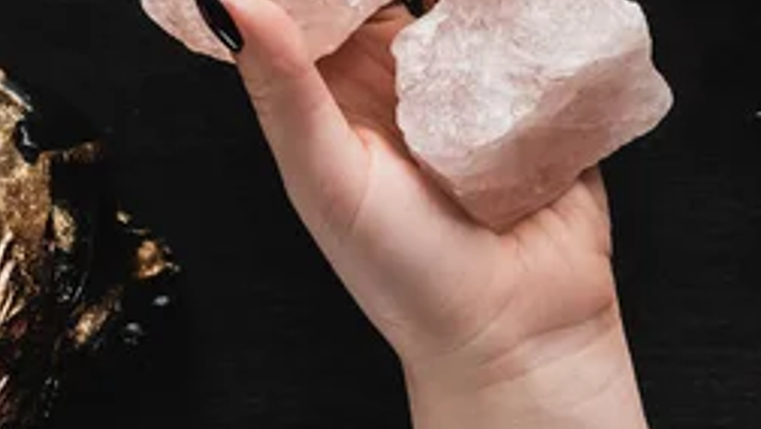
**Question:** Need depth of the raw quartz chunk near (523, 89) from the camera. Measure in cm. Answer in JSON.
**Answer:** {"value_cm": 56.3}

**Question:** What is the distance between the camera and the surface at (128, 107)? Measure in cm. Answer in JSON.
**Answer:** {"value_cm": 65.3}

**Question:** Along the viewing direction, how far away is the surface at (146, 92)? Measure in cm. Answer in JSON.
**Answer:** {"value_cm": 65.3}

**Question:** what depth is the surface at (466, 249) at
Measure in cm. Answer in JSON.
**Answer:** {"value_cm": 57.1}

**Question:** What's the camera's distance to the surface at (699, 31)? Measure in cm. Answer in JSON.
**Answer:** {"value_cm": 65.5}

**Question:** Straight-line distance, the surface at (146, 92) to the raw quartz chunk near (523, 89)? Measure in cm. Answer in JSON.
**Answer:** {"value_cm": 13.9}

